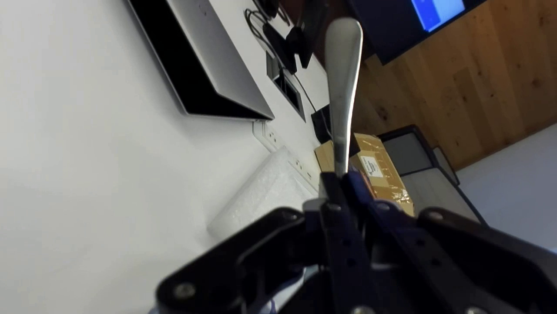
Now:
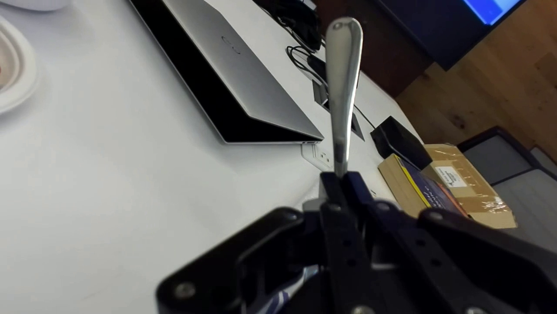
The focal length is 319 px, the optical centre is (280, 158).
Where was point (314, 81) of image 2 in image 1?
[267, 52]
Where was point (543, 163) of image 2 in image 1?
[441, 162]
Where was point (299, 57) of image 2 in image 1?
[255, 23]
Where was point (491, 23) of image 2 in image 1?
[429, 30]
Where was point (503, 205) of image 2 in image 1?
[407, 197]
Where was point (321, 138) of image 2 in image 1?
[272, 117]
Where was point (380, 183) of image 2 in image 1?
[314, 166]
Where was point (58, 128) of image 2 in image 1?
[14, 78]
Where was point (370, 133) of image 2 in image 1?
[311, 115]
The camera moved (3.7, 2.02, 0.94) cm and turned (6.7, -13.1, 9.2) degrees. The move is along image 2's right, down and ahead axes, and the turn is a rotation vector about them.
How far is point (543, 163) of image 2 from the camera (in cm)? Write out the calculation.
In image 1: (441, 162)
Lens distortion: small
With the camera's turn undone = (441, 162) rotated by (-6.7, 13.1, -9.2) degrees = (549, 166)
Parallax in x = 549 - 543 = 6 px, too small to triangulate
Estimated depth ~ 232.0 cm
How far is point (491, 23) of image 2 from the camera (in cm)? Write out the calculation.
In image 1: (429, 30)
Lens distortion: small
With the camera's turn undone = (429, 30) rotated by (-6.7, 13.1, -9.2) degrees = (497, 27)
Parallax in x = 497 - 491 = 6 px, too small to triangulate
Estimated depth ~ 155.1 cm
